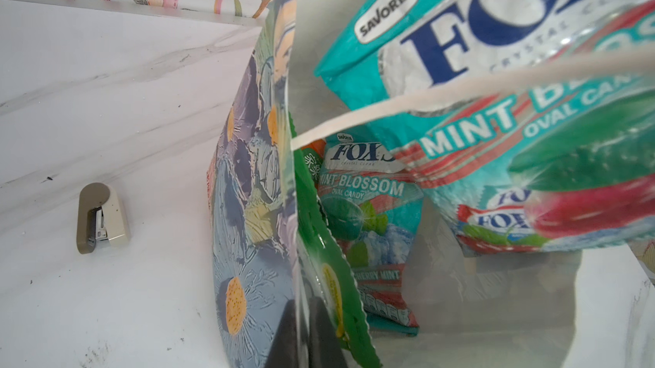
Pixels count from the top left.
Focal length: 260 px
Is the teal Mint Blossom pouch @ <521, 101> located on the left relative to the gripper in this image? (yes/no)
No.
How far sideways must you move the gripper to be aligned with the beige stapler @ <101, 217>, in centimeters?
Something like 20.9 cm to the left.
Estimate the vertical offset, in the end effector's frame, from the end-effector axis to the teal Mint Blossom pouch @ <521, 101>. I need it in centimeters.
Go 6.7 cm up.
Measured only along the gripper's pointing direction, how far away from the fingertips is the teal Mint Blossom pouch @ <521, 101>, in centimeters?
Close to 2.2 cm.
